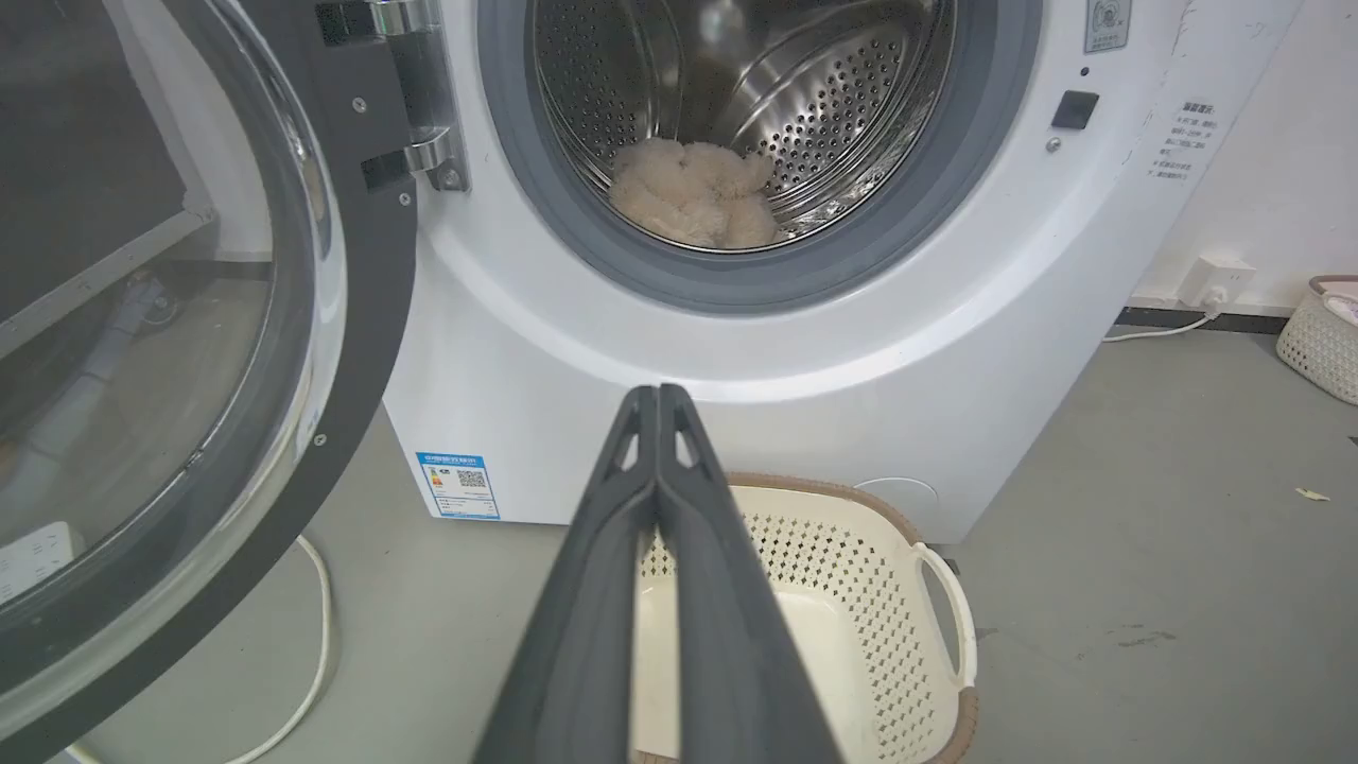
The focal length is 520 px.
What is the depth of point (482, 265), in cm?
40.6
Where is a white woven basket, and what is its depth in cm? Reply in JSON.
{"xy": [846, 558], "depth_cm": 52.3}
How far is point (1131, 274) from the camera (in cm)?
36.4
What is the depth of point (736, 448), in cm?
49.5
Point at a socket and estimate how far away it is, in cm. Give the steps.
Location: (1218, 268)
Edge pixels: (1199, 306), (1233, 254)
Span in the image = √((1233 − 1199)² + (306 − 254)²) = 62 px
True span ≈ 11.3 cm
Distance from the camera = focal length × true span ÷ span in the image = 520 × 11.3 ÷ 62 = 94.8 cm
